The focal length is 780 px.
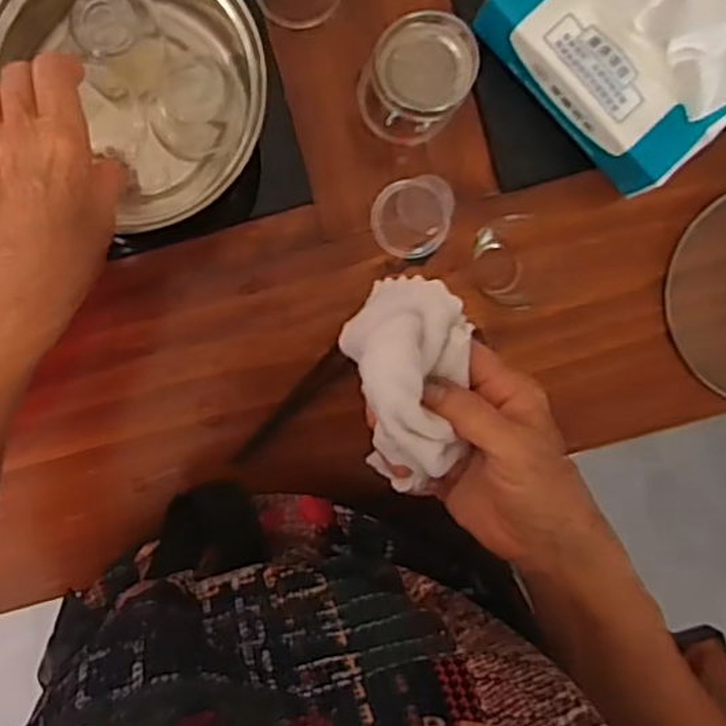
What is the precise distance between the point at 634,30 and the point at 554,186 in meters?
0.104

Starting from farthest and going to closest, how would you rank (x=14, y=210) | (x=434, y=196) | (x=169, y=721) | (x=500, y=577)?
1. (x=434, y=196)
2. (x=500, y=577)
3. (x=14, y=210)
4. (x=169, y=721)

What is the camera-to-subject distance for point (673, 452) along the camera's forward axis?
1.585m

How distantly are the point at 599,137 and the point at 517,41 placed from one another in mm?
79

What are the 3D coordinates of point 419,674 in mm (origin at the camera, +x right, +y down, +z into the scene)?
(21, 118, 291)

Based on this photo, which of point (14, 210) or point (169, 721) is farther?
point (14, 210)

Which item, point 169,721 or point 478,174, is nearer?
point 169,721

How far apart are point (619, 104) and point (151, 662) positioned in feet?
1.393

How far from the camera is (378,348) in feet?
1.152

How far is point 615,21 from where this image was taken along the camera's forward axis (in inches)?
19.97

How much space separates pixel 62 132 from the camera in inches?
13.80

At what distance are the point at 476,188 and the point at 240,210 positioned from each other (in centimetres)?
18.3

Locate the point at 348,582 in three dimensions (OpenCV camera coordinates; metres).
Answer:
(-0.008, 0.103, 0.359)

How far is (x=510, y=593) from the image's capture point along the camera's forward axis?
43.0 centimetres

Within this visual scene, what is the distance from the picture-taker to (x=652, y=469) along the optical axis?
1635 mm

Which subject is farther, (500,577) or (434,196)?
(434,196)

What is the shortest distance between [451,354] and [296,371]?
0.198 metres

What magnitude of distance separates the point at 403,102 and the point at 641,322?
0.742 ft

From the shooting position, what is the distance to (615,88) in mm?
518

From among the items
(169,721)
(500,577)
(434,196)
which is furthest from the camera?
(434,196)

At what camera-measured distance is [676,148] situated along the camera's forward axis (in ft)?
1.717

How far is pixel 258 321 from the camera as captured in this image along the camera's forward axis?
1.775ft

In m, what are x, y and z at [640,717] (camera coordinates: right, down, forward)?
(0.128, 0.168, 0.375)
